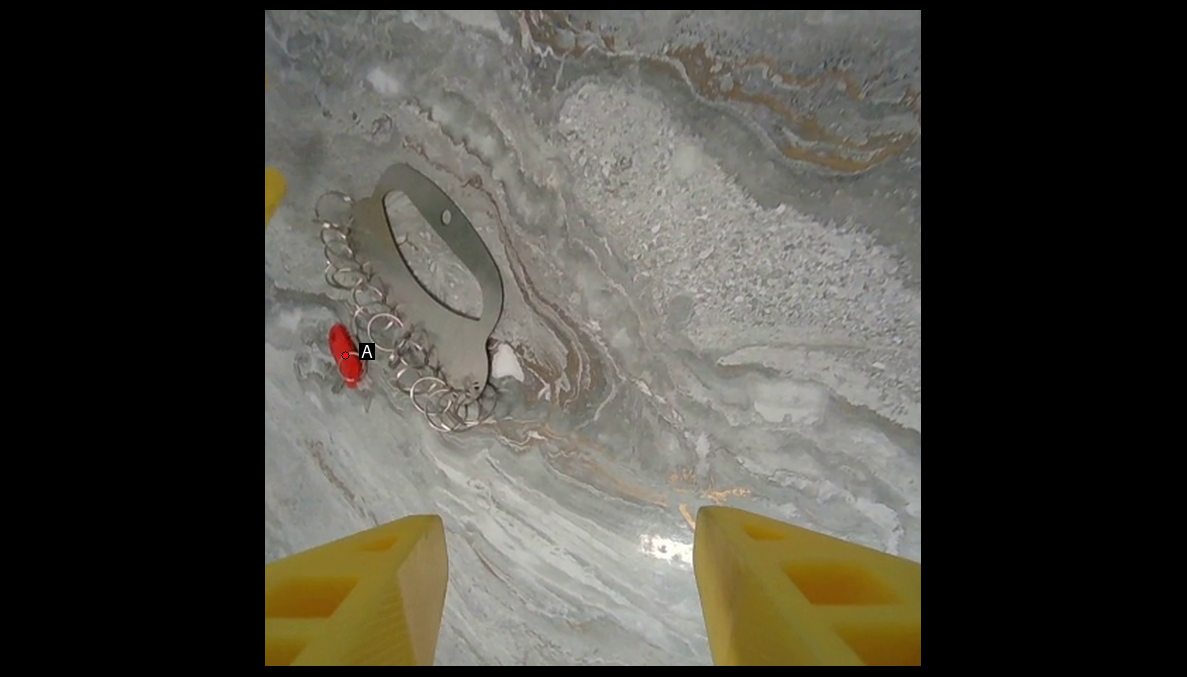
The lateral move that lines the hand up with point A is 13.8 centimetres to the left.
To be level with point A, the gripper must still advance 24.0 centimetres.
